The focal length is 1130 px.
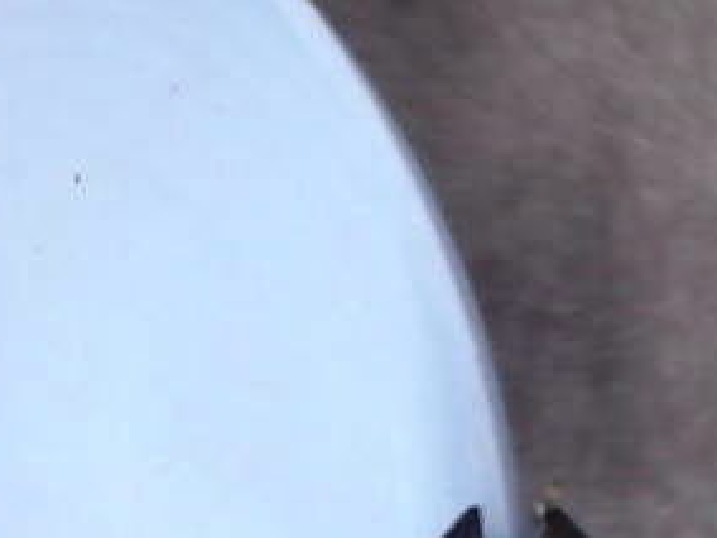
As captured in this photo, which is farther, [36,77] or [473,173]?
[473,173]

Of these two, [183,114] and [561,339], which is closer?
[183,114]

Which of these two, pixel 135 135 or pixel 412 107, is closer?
pixel 135 135

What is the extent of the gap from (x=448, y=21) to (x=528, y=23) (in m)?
0.016

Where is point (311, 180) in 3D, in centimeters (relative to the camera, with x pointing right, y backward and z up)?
(-0.6, -15.5, 1.2)

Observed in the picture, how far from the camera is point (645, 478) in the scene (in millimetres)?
184

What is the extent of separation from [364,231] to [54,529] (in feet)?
0.250

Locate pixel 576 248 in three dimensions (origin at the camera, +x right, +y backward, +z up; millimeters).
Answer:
(38, -195, 4)

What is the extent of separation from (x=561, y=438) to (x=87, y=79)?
0.095m

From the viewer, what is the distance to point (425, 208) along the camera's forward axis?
0.151 m

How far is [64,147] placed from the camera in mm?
181

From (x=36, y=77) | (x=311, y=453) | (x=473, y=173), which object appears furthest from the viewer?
(x=473, y=173)

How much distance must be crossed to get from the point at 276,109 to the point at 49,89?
4.3 centimetres

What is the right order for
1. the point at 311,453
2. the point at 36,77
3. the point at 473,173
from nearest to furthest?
the point at 311,453 → the point at 36,77 → the point at 473,173

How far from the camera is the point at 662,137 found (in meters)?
0.189

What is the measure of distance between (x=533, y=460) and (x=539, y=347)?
2.0 centimetres

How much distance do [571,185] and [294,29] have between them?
0.065 meters

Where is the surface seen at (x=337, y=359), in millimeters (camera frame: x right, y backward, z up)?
(-3, -154, -12)

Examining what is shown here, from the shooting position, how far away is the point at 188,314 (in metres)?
0.170

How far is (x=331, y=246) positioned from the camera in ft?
0.504

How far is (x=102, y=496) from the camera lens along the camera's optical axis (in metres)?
0.181

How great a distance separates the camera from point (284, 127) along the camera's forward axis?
0.156 m

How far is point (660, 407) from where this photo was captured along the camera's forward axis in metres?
0.184
